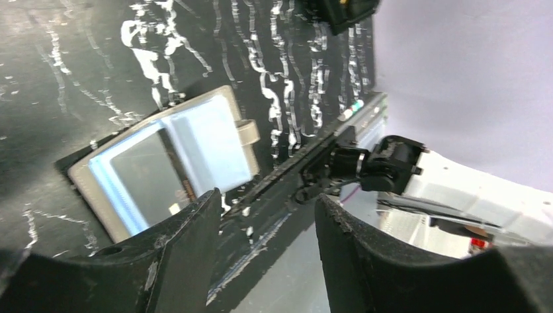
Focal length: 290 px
In this picture, how far from the camera is the point at <274, 277>? 17.4 inches
In this picture, how far from the camera is the point at <85, 268>? 1.7 inches
In this picture, how far from the camera is the point at <463, 90>? 23.7 inches
